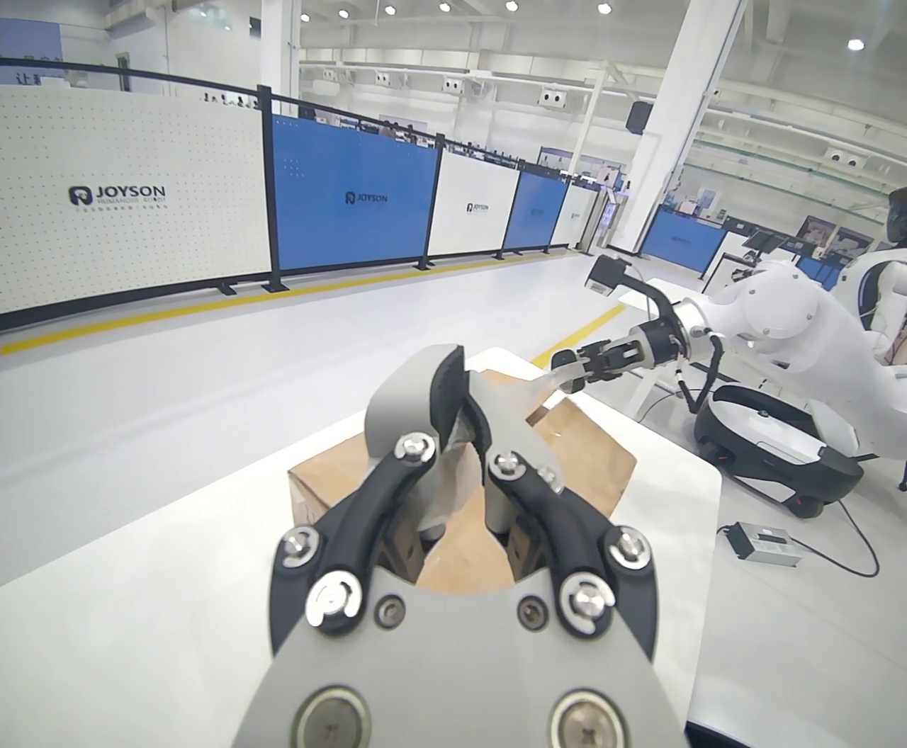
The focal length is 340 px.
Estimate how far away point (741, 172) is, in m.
5.08
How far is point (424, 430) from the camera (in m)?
0.10
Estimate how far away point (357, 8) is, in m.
5.15
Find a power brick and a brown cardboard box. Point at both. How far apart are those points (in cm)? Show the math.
Power brick: pixel (762, 545), depth ≈ 126.7 cm
Brown cardboard box: pixel (582, 453), depth ≈ 38.2 cm
Offset in the image plane ≈ 121.1 cm
Depth offset = 126.7 − 38.2 = 88.5 cm
Distance = √(offset in the image plane² + depth offset²) = √(121.1² + 88.5²) = 150.0 cm
